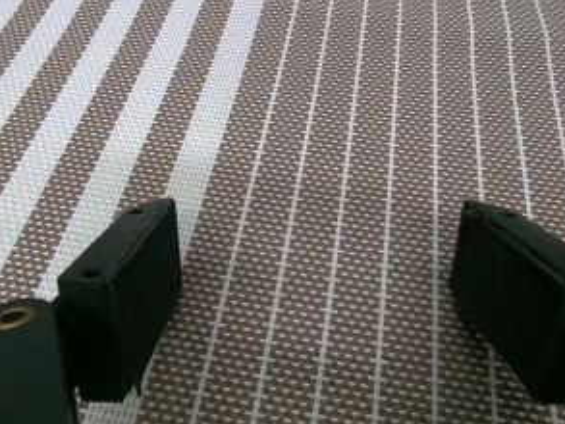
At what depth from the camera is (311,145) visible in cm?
12.5

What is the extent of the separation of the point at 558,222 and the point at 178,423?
10.8 centimetres

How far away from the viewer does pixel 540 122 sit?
0.13 metres

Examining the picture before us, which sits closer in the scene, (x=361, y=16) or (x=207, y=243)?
(x=207, y=243)

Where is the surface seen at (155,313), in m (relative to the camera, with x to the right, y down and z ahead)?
(-0.023, 0.019, 0.077)

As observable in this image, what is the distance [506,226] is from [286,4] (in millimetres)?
121

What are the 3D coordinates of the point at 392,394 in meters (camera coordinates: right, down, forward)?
(0.024, 0.040, 0.092)

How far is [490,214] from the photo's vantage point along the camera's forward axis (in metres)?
0.08

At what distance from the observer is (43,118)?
0.13 m

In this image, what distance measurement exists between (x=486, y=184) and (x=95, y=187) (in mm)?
111

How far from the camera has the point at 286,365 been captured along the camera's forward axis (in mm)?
95

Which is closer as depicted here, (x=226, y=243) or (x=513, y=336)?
(x=513, y=336)

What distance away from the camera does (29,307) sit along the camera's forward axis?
6.1 cm

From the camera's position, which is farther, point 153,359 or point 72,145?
point 72,145

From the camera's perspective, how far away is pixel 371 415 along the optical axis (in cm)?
8.9

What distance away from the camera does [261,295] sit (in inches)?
4.03

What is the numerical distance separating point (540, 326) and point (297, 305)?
2.04 inches
